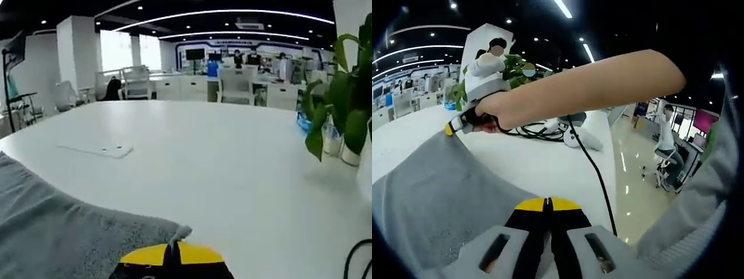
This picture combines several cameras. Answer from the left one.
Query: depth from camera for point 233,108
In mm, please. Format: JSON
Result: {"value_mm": 760}
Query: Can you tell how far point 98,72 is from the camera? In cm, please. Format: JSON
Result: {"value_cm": 281.1}
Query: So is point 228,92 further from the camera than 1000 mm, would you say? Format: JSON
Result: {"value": true}
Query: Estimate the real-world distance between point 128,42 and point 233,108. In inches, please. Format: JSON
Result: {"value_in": 246.3}
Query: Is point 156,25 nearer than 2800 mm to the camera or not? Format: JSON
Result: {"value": false}
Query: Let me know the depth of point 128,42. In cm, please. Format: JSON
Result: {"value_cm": 573.9}
